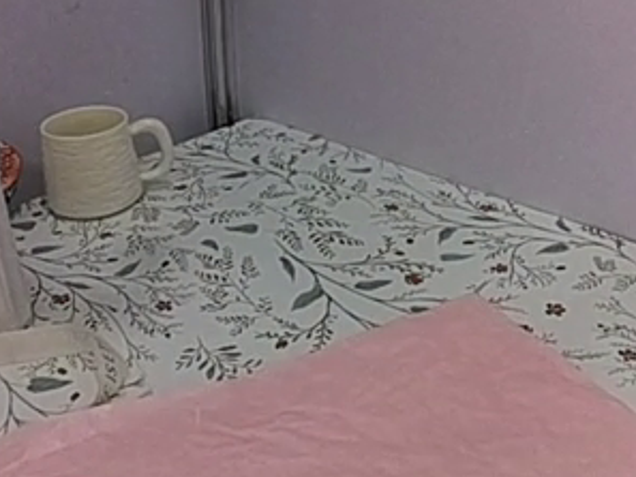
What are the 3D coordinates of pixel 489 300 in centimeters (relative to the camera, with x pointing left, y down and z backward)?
(-13.3, 4.9, -55.8)

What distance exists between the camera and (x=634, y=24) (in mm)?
540

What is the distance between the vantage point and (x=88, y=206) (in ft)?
2.253

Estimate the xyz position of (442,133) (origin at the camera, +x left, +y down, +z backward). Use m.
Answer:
(-0.126, -0.107, -0.731)

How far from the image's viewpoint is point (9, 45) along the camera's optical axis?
725mm

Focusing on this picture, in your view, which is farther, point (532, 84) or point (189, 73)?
point (189, 73)

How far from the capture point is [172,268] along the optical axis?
619 mm

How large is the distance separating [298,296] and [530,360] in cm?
18.7

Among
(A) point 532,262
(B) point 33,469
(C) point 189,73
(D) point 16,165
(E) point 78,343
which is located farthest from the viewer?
(C) point 189,73

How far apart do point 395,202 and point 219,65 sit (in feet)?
1.131

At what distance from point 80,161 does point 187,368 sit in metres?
0.264

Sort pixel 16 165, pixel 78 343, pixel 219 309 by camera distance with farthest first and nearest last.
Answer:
pixel 16 165
pixel 219 309
pixel 78 343

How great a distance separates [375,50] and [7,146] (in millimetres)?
409

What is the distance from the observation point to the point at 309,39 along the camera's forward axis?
31.95 inches

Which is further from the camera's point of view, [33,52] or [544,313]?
[33,52]

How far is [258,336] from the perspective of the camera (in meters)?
0.532

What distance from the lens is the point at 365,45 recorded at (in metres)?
0.758

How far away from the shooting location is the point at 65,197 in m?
0.686

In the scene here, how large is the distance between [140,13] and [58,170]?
0.839 ft

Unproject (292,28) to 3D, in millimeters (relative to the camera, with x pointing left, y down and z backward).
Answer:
(33, -243, -826)

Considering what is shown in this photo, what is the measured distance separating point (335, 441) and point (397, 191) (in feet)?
1.152

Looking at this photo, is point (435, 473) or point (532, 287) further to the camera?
point (532, 287)

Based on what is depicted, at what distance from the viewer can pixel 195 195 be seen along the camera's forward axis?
736 millimetres
